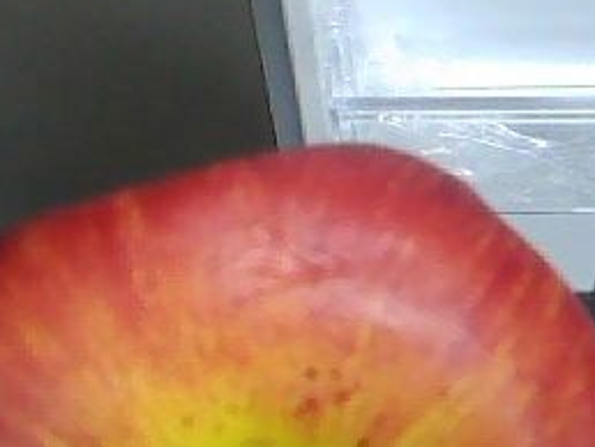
apple (x, y): (257, 422)
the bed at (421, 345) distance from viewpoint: can't see any bed
point (337, 429) distance from lens: 0.09 m
point (370, 226) ↔ point (14, 65) distance: 1.60 m
